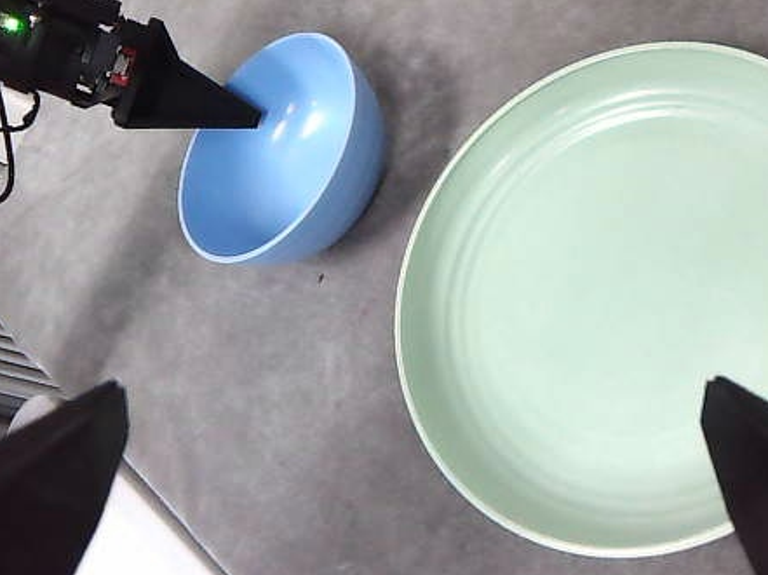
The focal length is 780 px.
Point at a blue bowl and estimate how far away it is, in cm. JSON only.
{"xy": [270, 192], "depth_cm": 47.8}
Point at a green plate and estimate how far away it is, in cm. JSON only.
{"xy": [669, 218], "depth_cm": 31.7}
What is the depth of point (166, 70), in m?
0.438
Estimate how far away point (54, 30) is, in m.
0.393
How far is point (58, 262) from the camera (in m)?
0.634
